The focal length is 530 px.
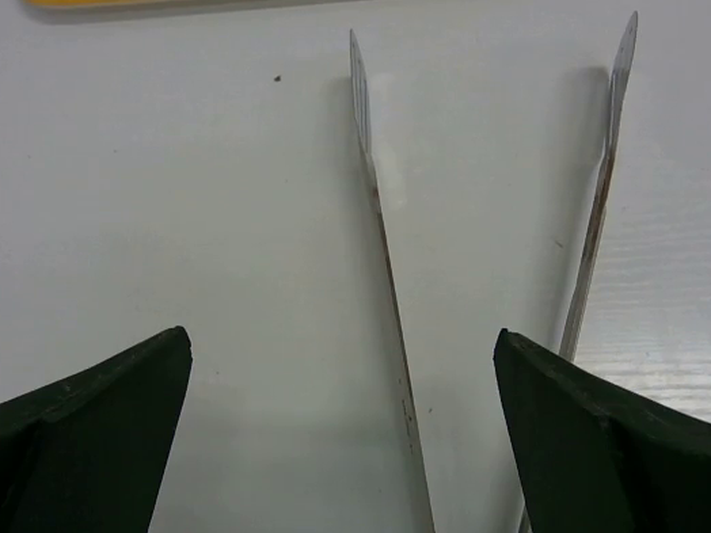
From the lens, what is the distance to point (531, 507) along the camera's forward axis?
12.0 centimetres

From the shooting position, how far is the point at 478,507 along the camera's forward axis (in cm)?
20.7

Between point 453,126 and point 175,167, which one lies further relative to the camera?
point 175,167

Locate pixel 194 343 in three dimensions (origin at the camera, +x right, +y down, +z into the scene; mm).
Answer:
(-77, 37, 254)

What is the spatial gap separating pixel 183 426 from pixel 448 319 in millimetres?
130

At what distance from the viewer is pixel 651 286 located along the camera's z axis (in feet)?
0.72

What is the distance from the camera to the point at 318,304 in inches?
9.74

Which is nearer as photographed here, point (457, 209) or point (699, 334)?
point (699, 334)

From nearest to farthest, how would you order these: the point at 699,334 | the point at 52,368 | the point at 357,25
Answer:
the point at 699,334 → the point at 52,368 → the point at 357,25

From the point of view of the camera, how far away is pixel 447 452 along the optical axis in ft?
0.71

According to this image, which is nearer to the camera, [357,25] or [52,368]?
[52,368]

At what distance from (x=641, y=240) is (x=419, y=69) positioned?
0.447ft

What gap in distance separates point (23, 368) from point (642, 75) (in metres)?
0.34

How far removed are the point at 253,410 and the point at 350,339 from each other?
0.05 meters

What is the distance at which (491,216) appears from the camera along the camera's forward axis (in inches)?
9.57

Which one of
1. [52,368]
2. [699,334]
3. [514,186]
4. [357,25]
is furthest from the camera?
[357,25]

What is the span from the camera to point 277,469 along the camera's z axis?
0.23 metres

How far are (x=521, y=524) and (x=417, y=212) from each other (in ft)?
0.46

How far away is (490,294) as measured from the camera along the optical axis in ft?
0.76

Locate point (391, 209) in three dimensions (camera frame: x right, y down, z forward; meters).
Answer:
(0.017, -0.027, 0.254)

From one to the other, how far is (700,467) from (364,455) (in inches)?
6.95

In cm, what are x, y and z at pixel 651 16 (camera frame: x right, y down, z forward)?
(14.5, -12.2, 25.7)

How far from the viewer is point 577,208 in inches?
9.30
